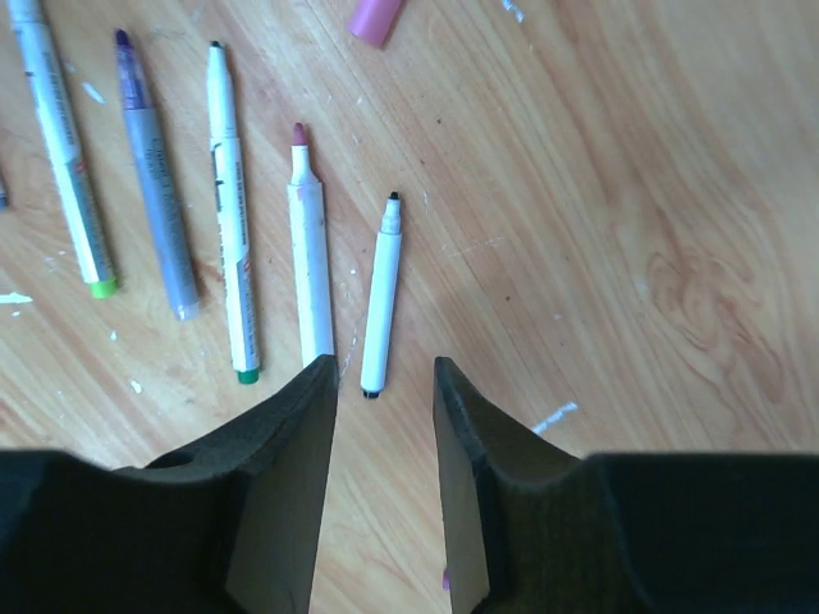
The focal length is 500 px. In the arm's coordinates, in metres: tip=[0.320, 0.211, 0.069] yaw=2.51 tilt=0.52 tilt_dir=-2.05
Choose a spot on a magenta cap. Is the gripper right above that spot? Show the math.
Magenta cap: pixel (374, 24)
Where the gripper would land: (401, 306)
Offset right in the image ~ -0.008 m
Offset up in the image ~ 0.098 m
Image right, in the arm's axes = (cos(yaw), sin(yaw)) = (cos(2.51), sin(2.51)) = (-0.807, 0.590)
Image up, in the arm's axes = (-sin(yaw), cos(yaw)) = (-0.590, -0.807)
Move = offset right * image right + offset up * image up = -0.008 * (-0.807, 0.590) + 0.098 * (-0.590, -0.807) = (-0.051, -0.084) m
Target = tip + move = (0.320, 0.211) + (-0.051, -0.084) = (0.269, 0.127) m
Distance to move = sqrt((-0.051)**2 + (-0.084)**2) = 0.098 m
Lined up (within 0.02 m)? 0.098 >= 0.02, so no
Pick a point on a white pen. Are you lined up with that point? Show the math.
White pen: pixel (225, 150)
Where the gripper would land: (401, 306)
Offset right in the image ~ -0.061 m
Offset up in the image ~ 0.060 m
Image right, in the arm's axes = (cos(yaw), sin(yaw)) = (cos(2.51), sin(2.51)) = (-0.807, 0.590)
Image up, in the arm's axes = (-sin(yaw), cos(yaw)) = (-0.590, -0.807)
Move = offset right * image right + offset up * image up = -0.061 * (-0.807, 0.590) + 0.060 * (-0.590, -0.807) = (0.014, -0.084) m
Target = tip + move = (0.320, 0.211) + (0.014, -0.084) = (0.334, 0.127) m
Distance to move = sqrt(0.014**2 + (-0.084)**2) = 0.085 m
Lined up (within 0.02 m)? 0.085 >= 0.02, so no
